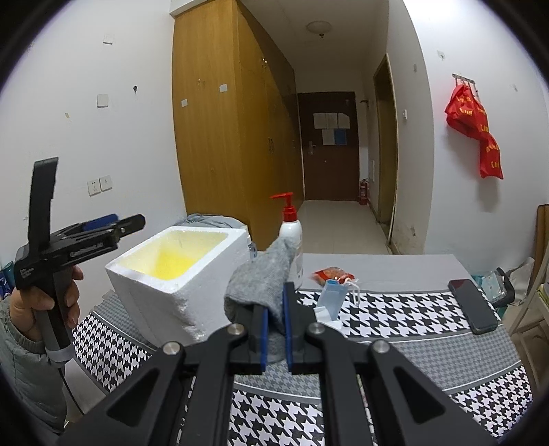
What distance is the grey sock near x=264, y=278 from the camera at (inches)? The grey sock near x=264, y=278 sits about 4.1 inches away.
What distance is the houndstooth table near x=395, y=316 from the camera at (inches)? The houndstooth table near x=395, y=316 sits about 12.4 inches away.
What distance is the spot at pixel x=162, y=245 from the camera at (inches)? The spot at pixel x=162, y=245 sits about 13.6 inches away.
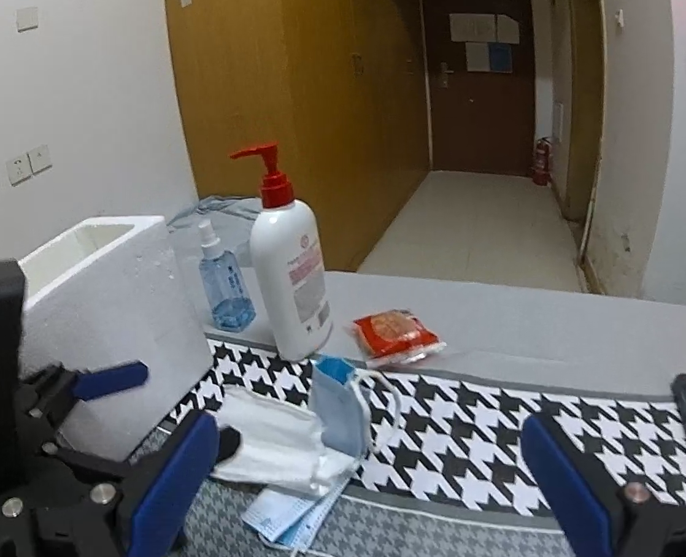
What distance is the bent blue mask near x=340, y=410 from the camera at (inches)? The bent blue mask near x=340, y=410 sits about 8.6 inches away.
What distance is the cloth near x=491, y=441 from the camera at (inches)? The cloth near x=491, y=441 sits about 9.5 inches away.
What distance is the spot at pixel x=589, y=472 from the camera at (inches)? The spot at pixel x=589, y=472 sits about 2.6 inches away.
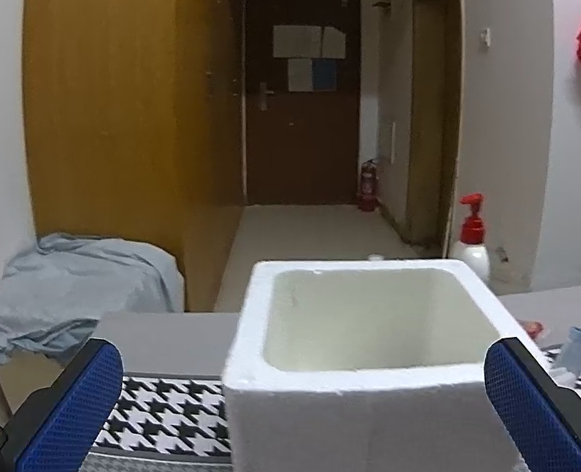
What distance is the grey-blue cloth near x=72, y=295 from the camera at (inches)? The grey-blue cloth near x=72, y=295 sits about 44.2 inches away.
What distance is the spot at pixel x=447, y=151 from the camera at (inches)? The spot at pixel x=447, y=151 sits about 97.3 inches away.
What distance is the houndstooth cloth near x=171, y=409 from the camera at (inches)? The houndstooth cloth near x=171, y=409 sits about 16.1 inches away.
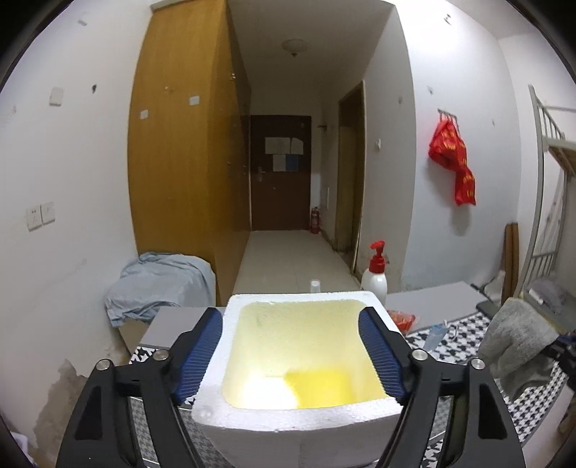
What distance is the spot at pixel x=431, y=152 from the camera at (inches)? The spot at pixel x=431, y=152 sits about 42.0 inches away.
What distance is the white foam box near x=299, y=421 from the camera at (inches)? The white foam box near x=299, y=421 sits about 4.3 inches away.
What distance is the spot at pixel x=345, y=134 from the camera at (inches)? The spot at pixel x=345, y=134 sits about 94.9 inches away.
